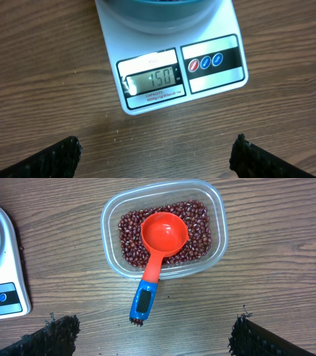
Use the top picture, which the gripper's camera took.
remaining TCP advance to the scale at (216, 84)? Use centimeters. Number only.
9.9

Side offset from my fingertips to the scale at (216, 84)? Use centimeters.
right by 6.8

